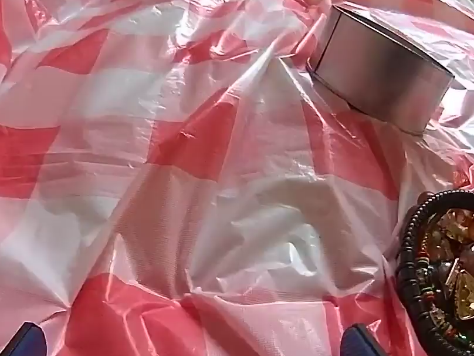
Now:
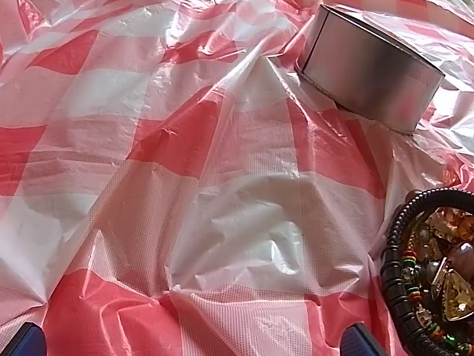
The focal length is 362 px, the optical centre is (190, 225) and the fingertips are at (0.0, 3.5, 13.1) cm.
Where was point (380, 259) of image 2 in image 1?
[395, 260]
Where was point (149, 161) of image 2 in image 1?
[168, 165]
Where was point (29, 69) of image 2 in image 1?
[39, 68]
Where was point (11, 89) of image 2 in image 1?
[22, 89]
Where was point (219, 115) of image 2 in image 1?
[235, 117]
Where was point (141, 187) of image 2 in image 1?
[160, 191]
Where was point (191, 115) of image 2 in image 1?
[208, 117]
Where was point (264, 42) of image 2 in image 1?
[276, 42]
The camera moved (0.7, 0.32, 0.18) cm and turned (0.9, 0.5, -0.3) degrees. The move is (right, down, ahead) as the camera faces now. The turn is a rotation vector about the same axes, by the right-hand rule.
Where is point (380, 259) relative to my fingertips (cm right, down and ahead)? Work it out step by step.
Same point in image 1: (395, 260)
Lens distortion: too large to triangulate
Depth ≈ 13.6 cm
Right of the camera ≈ 8.0 cm
Down from the camera ≈ 1.4 cm
Offset = (right, down, depth) − fingertips = (8.0, 1.4, 13.6) − (0.0, 3.5, 13.1) = (8.0, -2.1, 0.5) cm
Between the fingers? no
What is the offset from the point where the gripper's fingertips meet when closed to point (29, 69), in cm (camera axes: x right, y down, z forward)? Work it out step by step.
Same point in image 1: (39, 68)
Lens distortion: too large to triangulate
Depth ≈ 22.4 cm
Right of the camera ≈ -11.6 cm
Down from the camera ≈ -11.2 cm
Offset = (right, down, depth) − fingertips = (-11.6, -11.2, 22.4) − (0.0, 3.5, 13.1) = (-11.6, -14.7, 9.3) cm
Between the fingers? no
